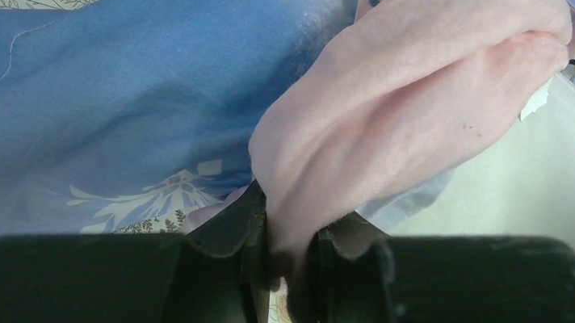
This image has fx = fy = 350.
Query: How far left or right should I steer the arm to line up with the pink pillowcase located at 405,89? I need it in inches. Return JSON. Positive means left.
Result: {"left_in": -1.4}
